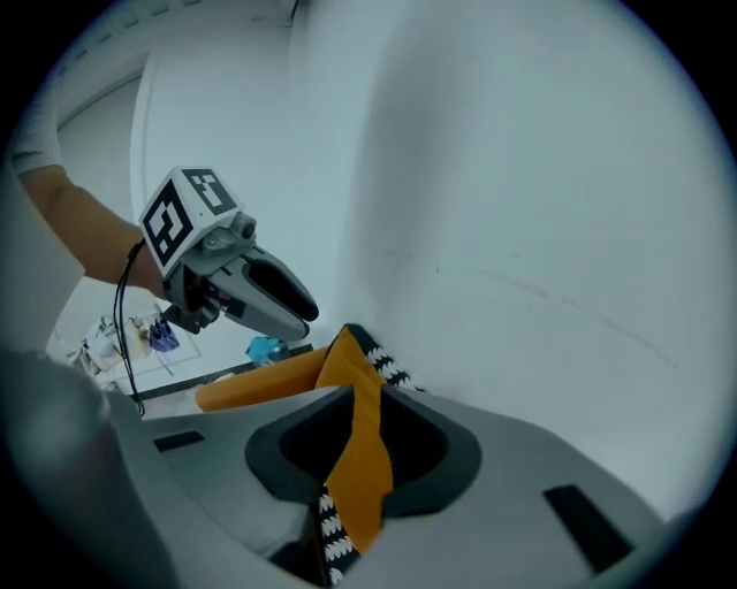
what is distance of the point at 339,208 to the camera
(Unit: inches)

20.3

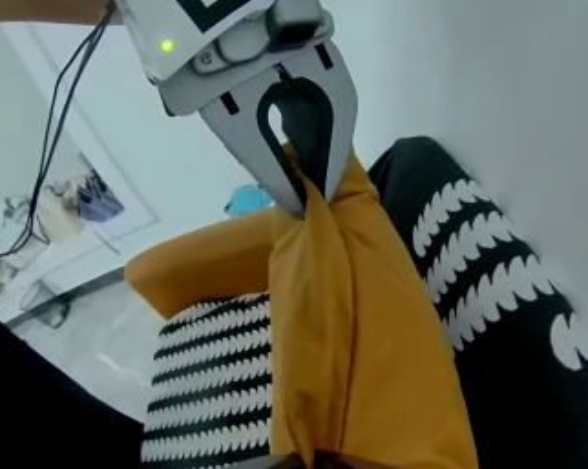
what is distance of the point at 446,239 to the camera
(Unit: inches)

11.0

